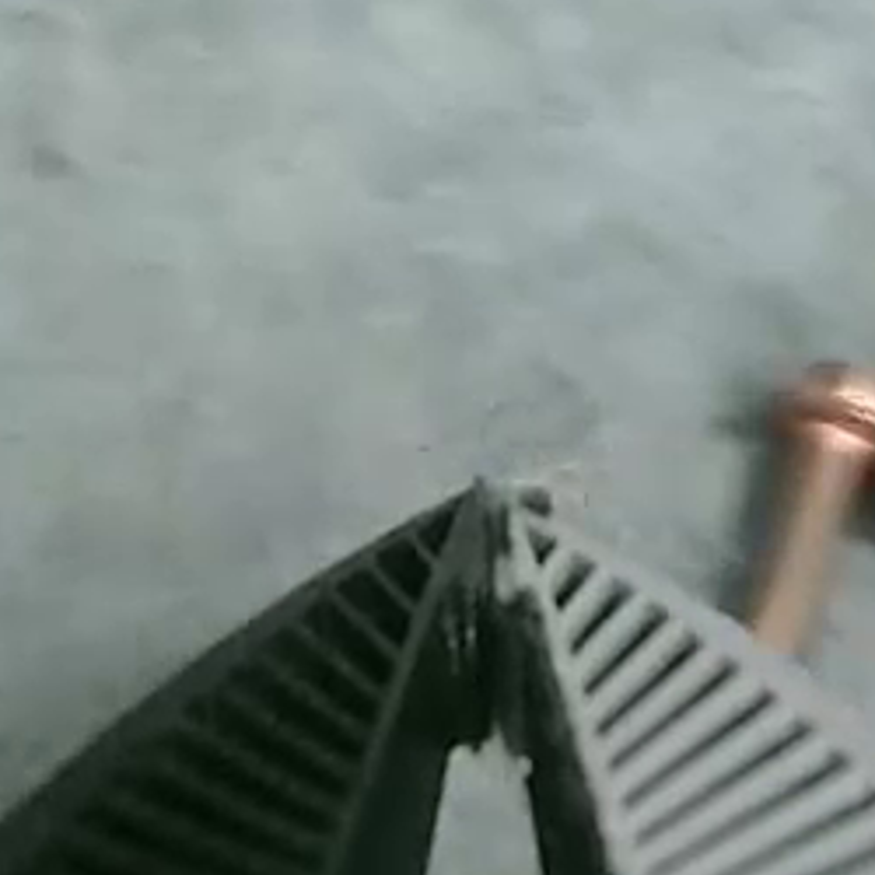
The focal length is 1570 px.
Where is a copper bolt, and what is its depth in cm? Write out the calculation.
Pixel: (838, 414)
Endpoints: (813, 631), (847, 367)
Size in the image = √((847 - 813)² + (631 - 367)²) = 266 px
Actual size ≈ 3.5 cm
Distance from the camera = focal length · actual size / size in the image = 1570 · 3.5 / 266 = 20.7 cm
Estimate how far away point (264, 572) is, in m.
0.222
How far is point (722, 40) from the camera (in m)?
0.268
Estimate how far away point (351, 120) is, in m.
0.273
